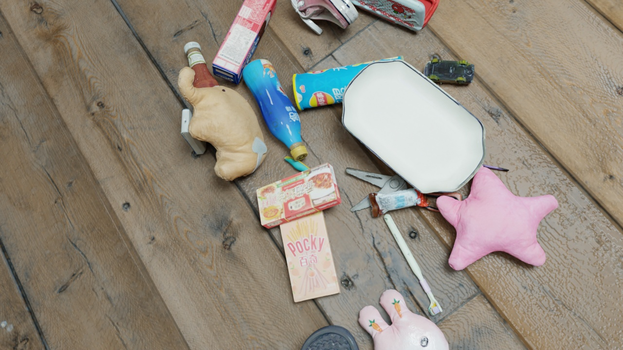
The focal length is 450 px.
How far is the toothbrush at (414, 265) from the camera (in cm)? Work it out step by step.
Edges: (386, 213), (437, 314)
Physical size across the view ≈ 19.7 cm
Size in the image = √((437 - 386)² + (314 - 213)²) = 113 px
Depth = focal length × physical size / size in the image = 450 × 19.7 / 113 = 78.5 cm
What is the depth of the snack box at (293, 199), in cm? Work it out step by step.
Edges: (258, 208), (336, 182)
Physical size across the view ≈ 15.1 cm
Size in the image = √((336 - 258)² + (208 - 182)²) = 82 px
Depth = focal length × physical size / size in the image = 450 × 15.1 / 82 = 82.9 cm
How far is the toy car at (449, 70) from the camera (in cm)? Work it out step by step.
Edges: (424, 69), (474, 73)
Physical size across the view ≈ 9.5 cm
Size in the image = √((474 - 424)² + (73 - 69)²) = 50 px
Depth = focal length × physical size / size in the image = 450 × 9.5 / 50 = 85.5 cm
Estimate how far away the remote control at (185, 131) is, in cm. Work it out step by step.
Edges: (182, 109), (202, 154)
Physical size across the view ≈ 9.5 cm
Size in the image = √((202 - 182)² + (154 - 109)²) = 49 px
Depth = focal length × physical size / size in the image = 450 × 9.5 / 49 = 87.2 cm
